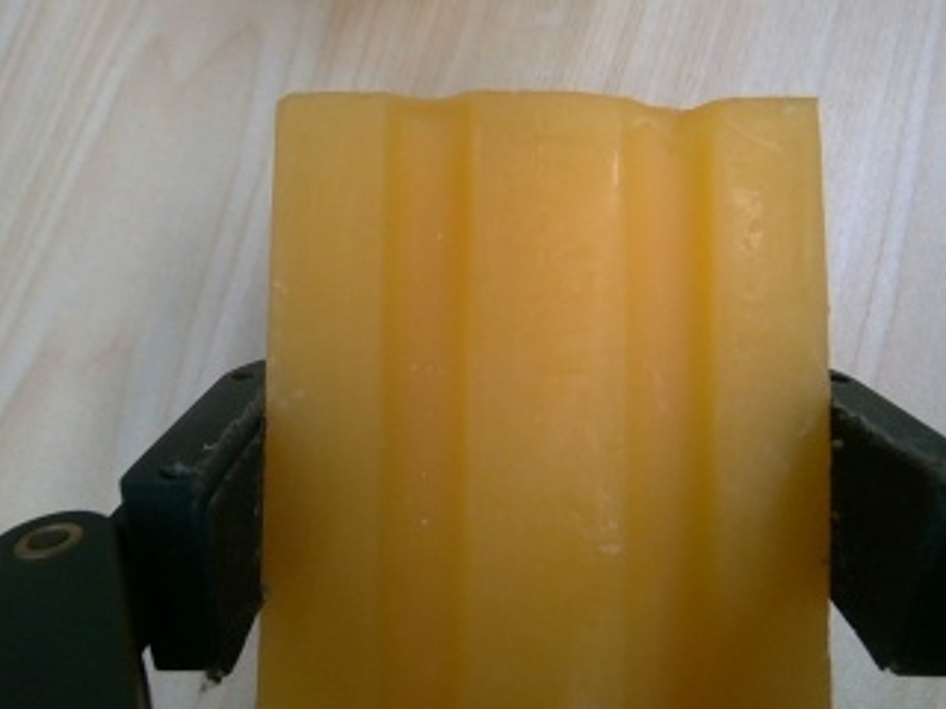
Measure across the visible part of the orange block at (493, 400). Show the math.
Actual size ≈ 6.7 cm
Opposite edges: (267, 400), (829, 400)
Size in the image = 829 - 267 = 562 px
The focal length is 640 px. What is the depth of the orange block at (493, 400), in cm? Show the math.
Depth = focal length · actual size / size in the image = 640 · 6.7 / 562 = 7.6 cm
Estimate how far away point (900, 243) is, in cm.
13.9
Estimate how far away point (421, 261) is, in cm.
7.6
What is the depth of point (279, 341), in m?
0.08
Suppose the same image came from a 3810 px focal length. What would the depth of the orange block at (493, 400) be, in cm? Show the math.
Depth = focal length · actual size / size in the image = 3810 · 6.7 / 562 = 45.4 cm
